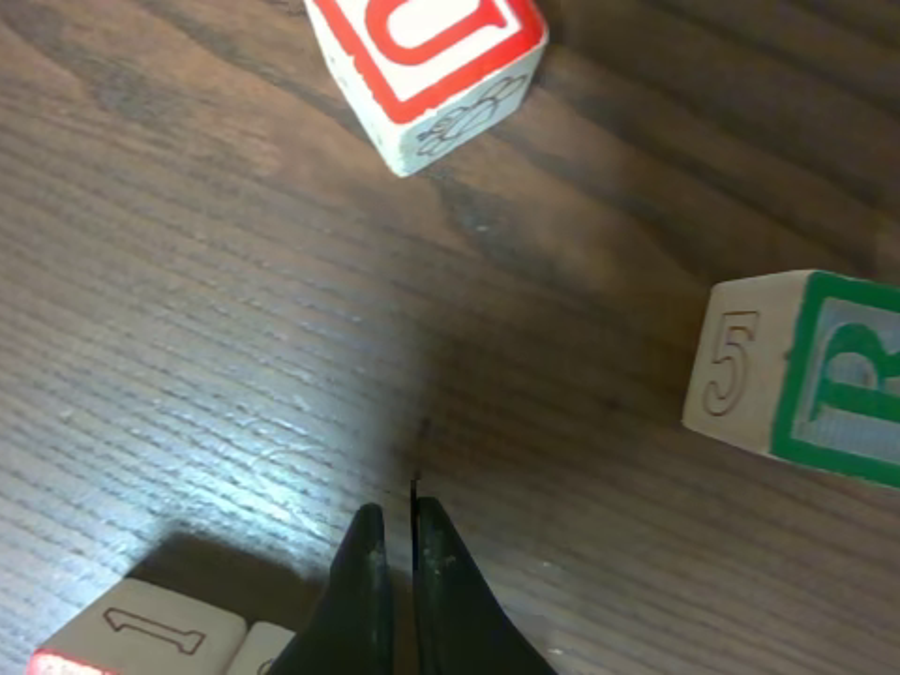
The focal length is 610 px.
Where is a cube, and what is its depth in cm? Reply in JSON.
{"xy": [147, 630], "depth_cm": 11.3}
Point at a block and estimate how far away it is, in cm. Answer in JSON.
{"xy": [837, 355], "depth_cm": 9.2}
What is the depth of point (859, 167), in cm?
12.1
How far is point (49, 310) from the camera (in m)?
0.131
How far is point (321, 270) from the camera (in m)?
0.127
